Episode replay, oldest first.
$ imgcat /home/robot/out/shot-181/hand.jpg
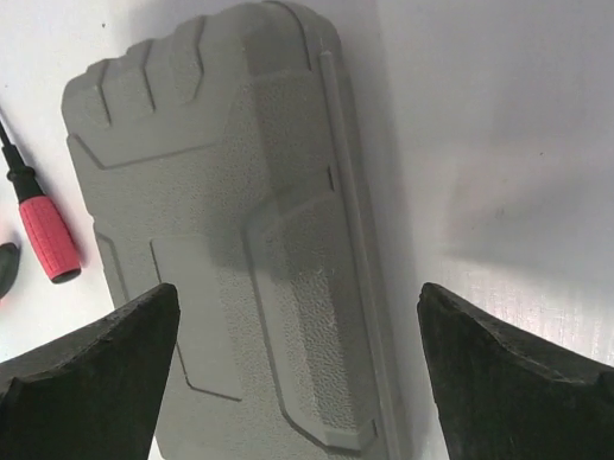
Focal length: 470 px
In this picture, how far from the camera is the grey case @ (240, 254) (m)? Approximately 0.156 m.
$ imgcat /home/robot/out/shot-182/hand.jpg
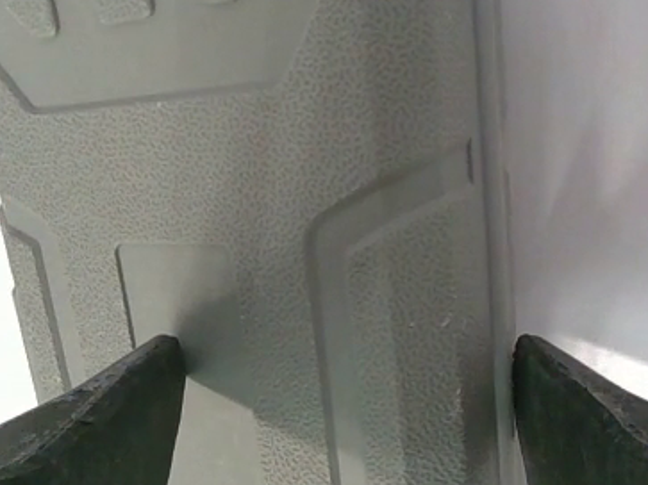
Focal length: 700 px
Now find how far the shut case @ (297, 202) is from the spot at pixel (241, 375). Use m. Approximately 0.041 m.
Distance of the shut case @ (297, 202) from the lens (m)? Approximately 0.131 m.
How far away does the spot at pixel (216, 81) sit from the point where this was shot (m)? Approximately 0.133 m.
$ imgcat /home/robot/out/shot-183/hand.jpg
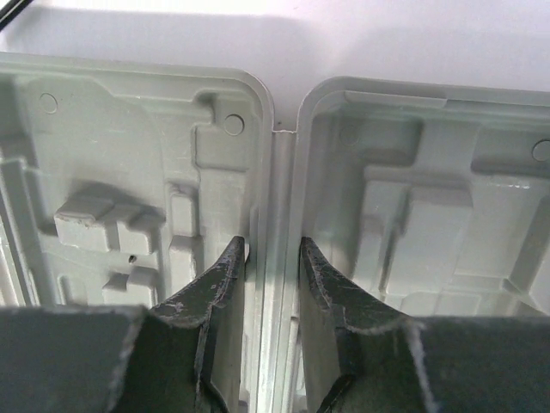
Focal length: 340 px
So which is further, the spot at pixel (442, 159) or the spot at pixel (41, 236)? The spot at pixel (41, 236).
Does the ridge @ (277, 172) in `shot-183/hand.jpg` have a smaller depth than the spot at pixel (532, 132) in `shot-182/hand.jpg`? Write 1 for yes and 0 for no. 1
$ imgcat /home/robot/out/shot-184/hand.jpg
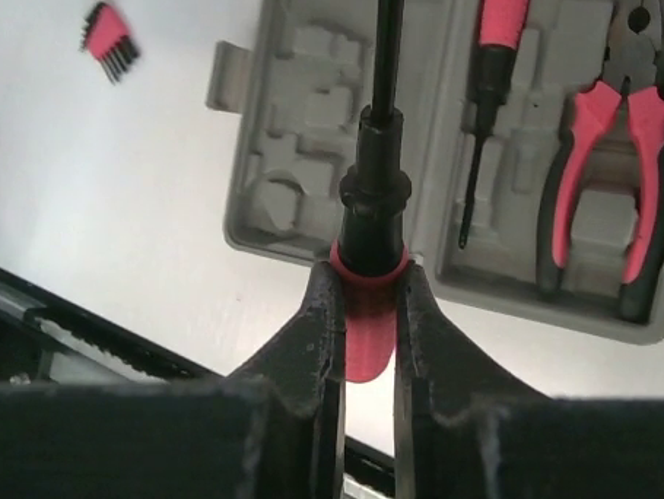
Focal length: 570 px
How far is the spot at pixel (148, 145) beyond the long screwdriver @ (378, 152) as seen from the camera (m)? Approximately 0.303 m.
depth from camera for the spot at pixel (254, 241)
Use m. Approximately 0.354 m.
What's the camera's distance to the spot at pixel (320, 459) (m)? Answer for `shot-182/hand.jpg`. Approximately 0.142 m.
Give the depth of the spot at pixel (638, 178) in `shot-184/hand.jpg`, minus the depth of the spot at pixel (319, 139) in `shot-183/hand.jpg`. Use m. 0.133 m.
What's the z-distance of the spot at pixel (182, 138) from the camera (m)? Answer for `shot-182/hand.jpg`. Approximately 0.141 m.
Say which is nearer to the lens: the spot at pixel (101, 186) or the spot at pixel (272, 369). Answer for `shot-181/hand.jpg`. The spot at pixel (272, 369).
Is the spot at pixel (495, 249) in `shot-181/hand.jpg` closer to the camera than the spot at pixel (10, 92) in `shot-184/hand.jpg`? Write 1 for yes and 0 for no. 1
